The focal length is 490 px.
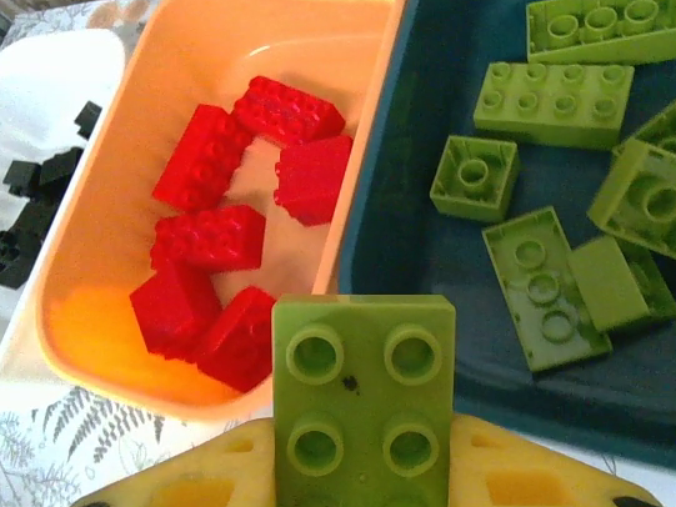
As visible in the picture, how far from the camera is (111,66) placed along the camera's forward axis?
0.325m

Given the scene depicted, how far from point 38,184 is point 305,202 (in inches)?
8.70

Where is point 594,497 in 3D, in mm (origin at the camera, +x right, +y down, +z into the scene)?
(33, 32, 61)

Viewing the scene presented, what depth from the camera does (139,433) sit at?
0.902 feet

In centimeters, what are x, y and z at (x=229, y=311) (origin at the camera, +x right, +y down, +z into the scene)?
(-5.2, 2.8, 23.5)

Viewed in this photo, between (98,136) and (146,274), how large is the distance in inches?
3.19

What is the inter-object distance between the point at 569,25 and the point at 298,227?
167 mm

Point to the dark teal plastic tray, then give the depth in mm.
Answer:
[650,425], 172 mm

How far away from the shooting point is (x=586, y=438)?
134 millimetres

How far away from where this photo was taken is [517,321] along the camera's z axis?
0.196 metres

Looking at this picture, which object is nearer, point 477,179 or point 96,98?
point 477,179

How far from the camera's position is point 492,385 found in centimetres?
20.1

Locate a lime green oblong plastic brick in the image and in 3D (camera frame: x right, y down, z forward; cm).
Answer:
(362, 387), at (0.4, 2.2, 8.1)

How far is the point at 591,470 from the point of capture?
0.068 metres

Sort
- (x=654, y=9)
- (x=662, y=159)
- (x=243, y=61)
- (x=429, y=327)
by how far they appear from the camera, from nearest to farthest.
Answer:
(x=429, y=327)
(x=662, y=159)
(x=654, y=9)
(x=243, y=61)

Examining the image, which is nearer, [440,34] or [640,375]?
[640,375]

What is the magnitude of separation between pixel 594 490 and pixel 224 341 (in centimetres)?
18.3

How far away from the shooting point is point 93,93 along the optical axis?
36.2 cm

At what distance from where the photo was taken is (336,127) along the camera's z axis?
10.81 inches
